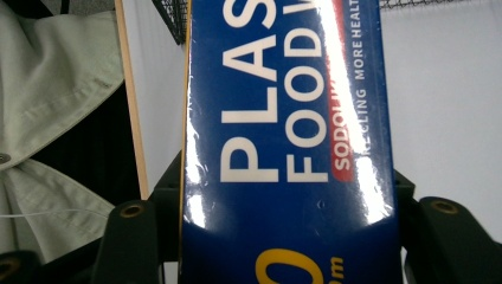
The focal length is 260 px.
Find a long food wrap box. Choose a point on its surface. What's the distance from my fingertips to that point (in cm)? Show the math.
Where the fingertips would meet: pixel (270, 156), depth: about 11.2 cm
Long food wrap box: pixel (290, 217), depth: about 7.1 cm
Ahead = object depth - fingertip depth = 7.1 - 11.2 = -4.1 cm
Right of the fingertips: about 0.2 cm
Down from the fingertips: about 1.4 cm
Straight-line distance = sqrt(ahead^2 + right^2 + down^2) = sqrt((-4.1)^2 + 0.2^2 + 1.4^2) = 4.3 cm
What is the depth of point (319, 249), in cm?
6.9
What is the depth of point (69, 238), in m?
0.285
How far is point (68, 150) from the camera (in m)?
0.286
